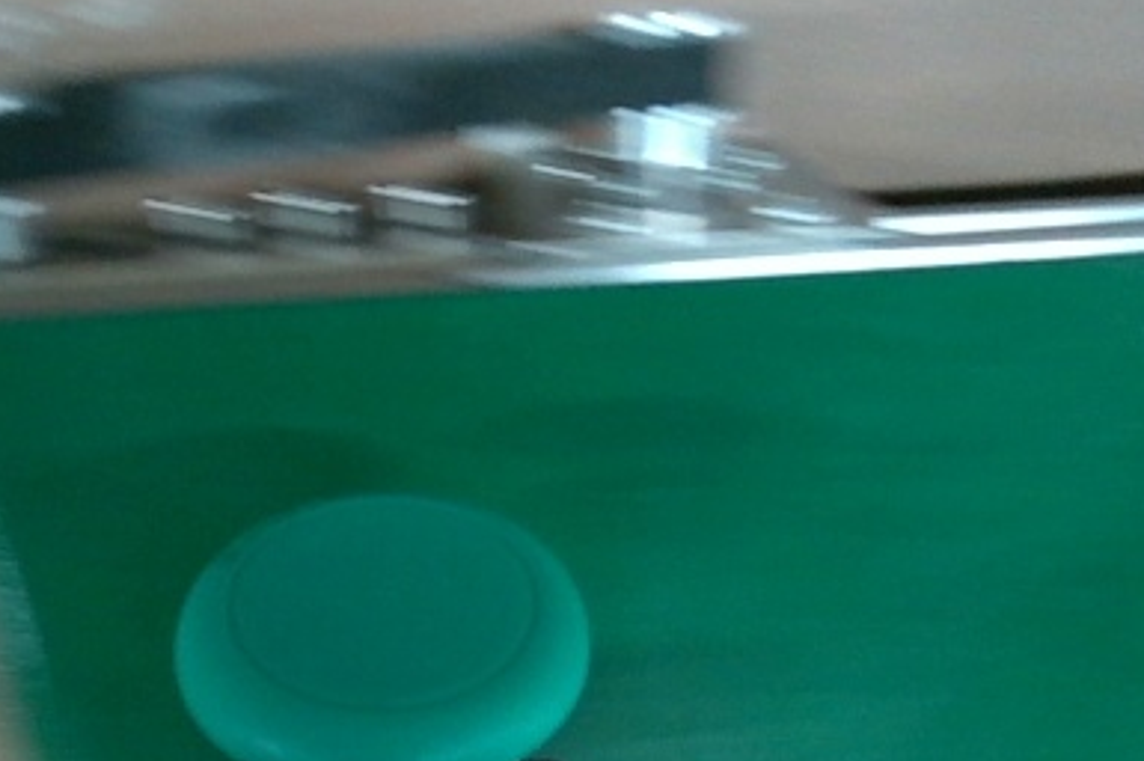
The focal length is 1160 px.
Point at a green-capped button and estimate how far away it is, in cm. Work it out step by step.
Position in the image: (387, 643)
Edges: (176, 646), (586, 646)
Apparent size = 586 − 176 = 410 px
True size ≈ 4.0 cm
Depth = focal length × true size ÷ apparent size = 1160 × 4.0 ÷ 410 = 11.3 cm
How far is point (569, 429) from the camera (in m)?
0.16
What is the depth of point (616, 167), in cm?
17.4
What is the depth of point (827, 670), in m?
0.18
